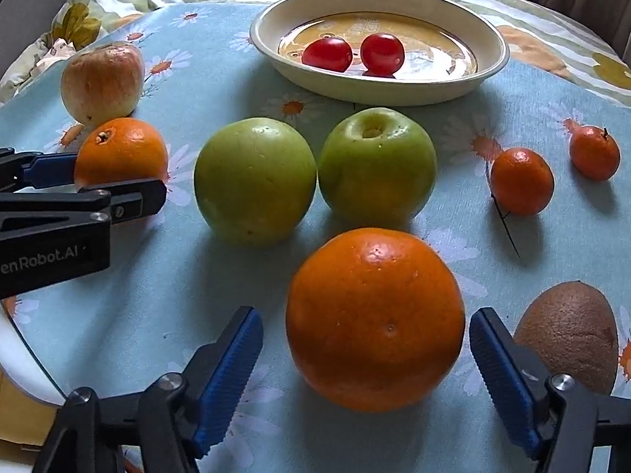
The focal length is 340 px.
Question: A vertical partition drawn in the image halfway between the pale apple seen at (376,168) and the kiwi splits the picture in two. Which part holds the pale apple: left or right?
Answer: Left.

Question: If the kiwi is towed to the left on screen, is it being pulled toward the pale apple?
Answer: Yes.

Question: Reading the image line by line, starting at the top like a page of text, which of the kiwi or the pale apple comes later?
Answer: The kiwi.

